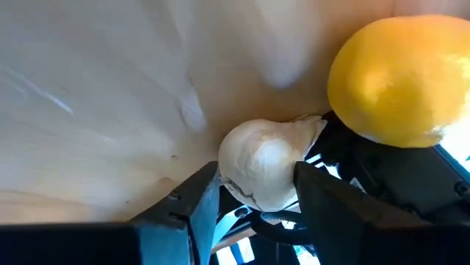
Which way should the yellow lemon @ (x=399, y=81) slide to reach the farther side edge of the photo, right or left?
Left
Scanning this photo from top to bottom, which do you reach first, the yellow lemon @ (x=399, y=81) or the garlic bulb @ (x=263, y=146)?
The yellow lemon
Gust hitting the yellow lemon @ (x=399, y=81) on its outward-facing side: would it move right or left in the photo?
Left
